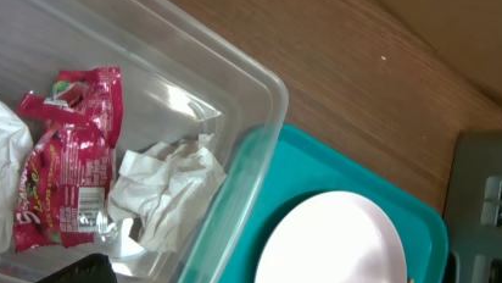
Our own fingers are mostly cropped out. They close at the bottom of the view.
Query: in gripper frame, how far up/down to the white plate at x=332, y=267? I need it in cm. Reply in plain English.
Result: Move 23.2 centimetres down.
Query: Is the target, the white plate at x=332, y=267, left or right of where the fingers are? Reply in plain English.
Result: Pretty sure it's right.
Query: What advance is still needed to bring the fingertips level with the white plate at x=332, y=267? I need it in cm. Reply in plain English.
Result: 23.8 centimetres along the approach axis.
